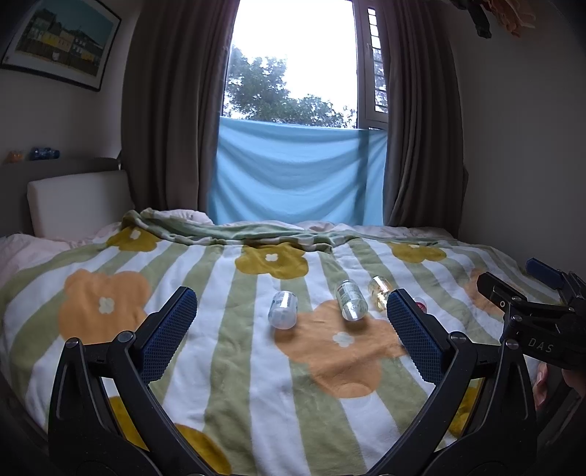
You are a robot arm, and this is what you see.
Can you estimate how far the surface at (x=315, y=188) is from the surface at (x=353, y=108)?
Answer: 61 cm
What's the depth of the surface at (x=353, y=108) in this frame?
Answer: 130 cm
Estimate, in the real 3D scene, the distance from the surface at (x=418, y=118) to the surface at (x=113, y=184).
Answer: 171 cm
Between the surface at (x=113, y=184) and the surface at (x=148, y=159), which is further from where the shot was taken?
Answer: the surface at (x=148, y=159)
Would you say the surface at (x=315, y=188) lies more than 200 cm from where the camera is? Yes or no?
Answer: no
